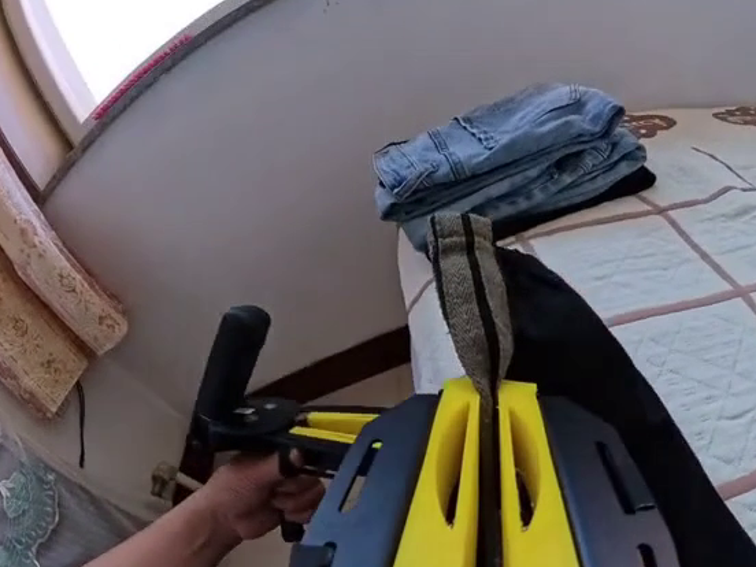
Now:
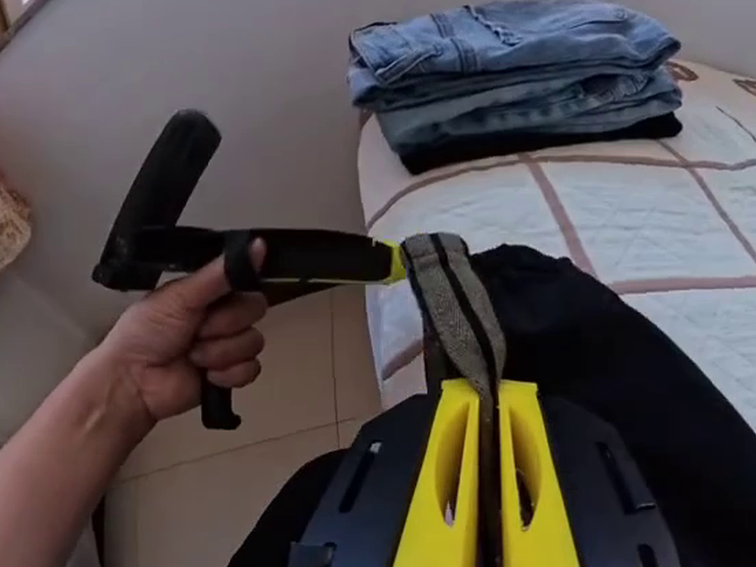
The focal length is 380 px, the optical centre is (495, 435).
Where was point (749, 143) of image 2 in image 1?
[724, 172]
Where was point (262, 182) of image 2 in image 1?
[328, 281]
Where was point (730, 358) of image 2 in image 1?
[692, 365]
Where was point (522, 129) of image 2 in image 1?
[515, 214]
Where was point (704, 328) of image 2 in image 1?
[666, 345]
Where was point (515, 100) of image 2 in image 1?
[503, 194]
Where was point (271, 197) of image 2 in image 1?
[338, 293]
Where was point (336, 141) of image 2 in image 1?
[385, 240]
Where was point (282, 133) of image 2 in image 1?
[339, 238]
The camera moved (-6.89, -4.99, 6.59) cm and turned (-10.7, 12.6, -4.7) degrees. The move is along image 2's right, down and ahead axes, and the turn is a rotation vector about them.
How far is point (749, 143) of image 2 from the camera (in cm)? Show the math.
Same point in image 1: (724, 172)
Lens distortion: too large to triangulate
Estimated depth ≈ 38.2 cm
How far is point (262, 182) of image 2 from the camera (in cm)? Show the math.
Same point in image 1: (328, 281)
Lens distortion: too large to triangulate
Estimated depth ≈ 67.6 cm
